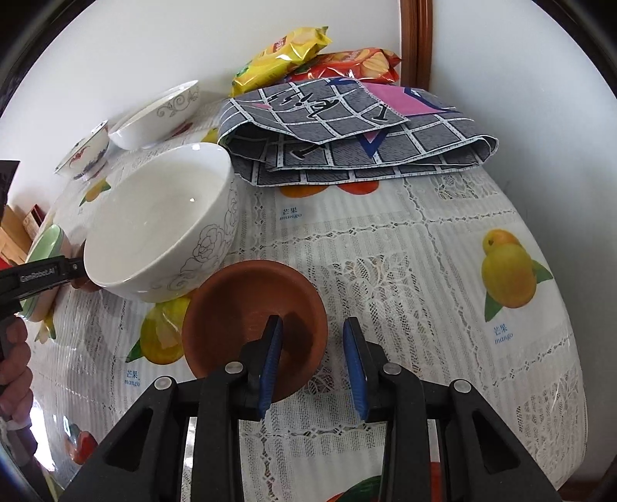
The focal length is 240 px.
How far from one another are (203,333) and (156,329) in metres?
0.061

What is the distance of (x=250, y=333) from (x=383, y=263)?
0.089m

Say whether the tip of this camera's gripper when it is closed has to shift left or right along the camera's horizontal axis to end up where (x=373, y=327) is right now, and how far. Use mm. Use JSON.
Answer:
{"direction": "right", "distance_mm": 32}

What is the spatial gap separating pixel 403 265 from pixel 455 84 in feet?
1.396

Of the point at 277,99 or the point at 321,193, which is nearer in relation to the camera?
the point at 321,193

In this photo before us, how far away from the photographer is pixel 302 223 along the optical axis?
170 mm

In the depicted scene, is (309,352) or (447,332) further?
(447,332)

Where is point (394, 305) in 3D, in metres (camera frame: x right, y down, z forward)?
(0.046, 0.024, 0.130)

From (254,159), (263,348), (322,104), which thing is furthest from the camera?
(322,104)

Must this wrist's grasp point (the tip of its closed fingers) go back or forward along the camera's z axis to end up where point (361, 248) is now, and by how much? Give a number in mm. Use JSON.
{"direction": "forward", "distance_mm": 24}

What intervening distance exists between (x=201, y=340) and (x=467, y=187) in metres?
0.233

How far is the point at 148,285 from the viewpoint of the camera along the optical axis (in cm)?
9.7

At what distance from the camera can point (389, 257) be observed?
0.482ft

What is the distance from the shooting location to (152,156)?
0.905ft

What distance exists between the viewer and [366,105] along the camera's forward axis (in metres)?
0.205

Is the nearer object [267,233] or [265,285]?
[265,285]

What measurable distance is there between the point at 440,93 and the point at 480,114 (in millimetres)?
130

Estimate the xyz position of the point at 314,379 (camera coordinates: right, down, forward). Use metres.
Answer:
(0.000, 0.060, 0.113)

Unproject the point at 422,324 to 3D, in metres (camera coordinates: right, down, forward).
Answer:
(0.062, 0.034, 0.122)

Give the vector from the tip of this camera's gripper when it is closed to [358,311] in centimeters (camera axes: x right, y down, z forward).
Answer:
(2.4, -0.9, 0.1)

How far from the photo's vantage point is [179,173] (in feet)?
0.513

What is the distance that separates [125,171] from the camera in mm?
272

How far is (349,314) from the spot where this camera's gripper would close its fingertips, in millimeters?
21

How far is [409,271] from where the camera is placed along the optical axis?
140 millimetres

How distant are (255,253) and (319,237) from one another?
1.79 inches

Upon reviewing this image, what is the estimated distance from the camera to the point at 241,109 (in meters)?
0.171

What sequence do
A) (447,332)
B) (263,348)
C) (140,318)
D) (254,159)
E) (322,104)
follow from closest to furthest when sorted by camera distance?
(263,348), (447,332), (140,318), (254,159), (322,104)
